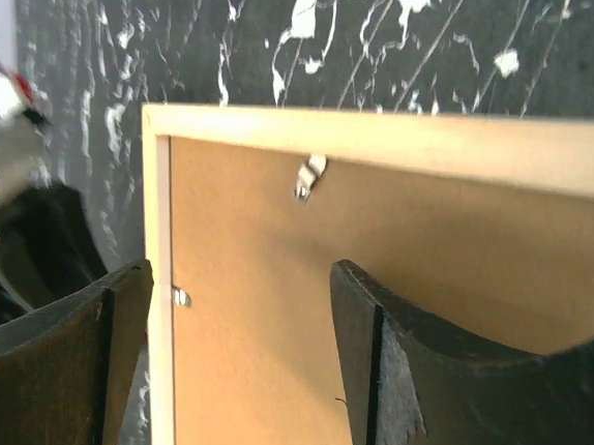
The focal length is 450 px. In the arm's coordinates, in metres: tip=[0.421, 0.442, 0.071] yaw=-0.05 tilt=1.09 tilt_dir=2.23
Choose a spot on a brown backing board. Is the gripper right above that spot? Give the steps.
Brown backing board: at (542, 268)
Going straight down, the gripper lands at: (320, 253)
Error right in the image ≈ 0.078 m
Error up in the image ≈ 0.008 m, ignoring height (the point only appears below the landing spot because of the viewpoint)
Image right, in the arm's axes = (cos(yaw), sin(yaw)) = (cos(-0.05), sin(-0.05)) = (0.999, -0.050)
Image up, in the arm's axes = (-sin(yaw), cos(yaw)) = (0.050, 0.999)
Move = error right × image right + error up × image up = 0.078 × (0.999, -0.050) + 0.008 × (0.050, 0.999) = (0.078, 0.004) m
Target = tip + move = (0.421, 0.442) + (0.078, 0.004) = (0.499, 0.446) m
Length of the move = √(0.078² + 0.004²) = 0.078 m
Lined up (within 0.02 m)? 0.078 ≥ 0.02, so no
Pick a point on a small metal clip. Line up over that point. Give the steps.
Small metal clip: at (310, 171)
Going straight down, the gripper lands at: (320, 253)
Error right in the image ≈ -0.003 m
Error up in the image ≈ 0.031 m
Image right, in the arm's axes = (cos(yaw), sin(yaw)) = (cos(-0.05), sin(-0.05)) = (0.999, -0.050)
Image up, in the arm's axes = (-sin(yaw), cos(yaw)) = (0.050, 0.999)
Move = error right × image right + error up × image up = -0.003 × (0.999, -0.050) + 0.031 × (0.050, 0.999) = (-0.001, 0.031) m
Target = tip + move = (0.421, 0.442) + (-0.001, 0.031) = (0.420, 0.473) m
Length of the move = √((-0.001)² + 0.031²) = 0.031 m
Lined up before moving (within 0.02 m)? 0.031 ≥ 0.02, so no
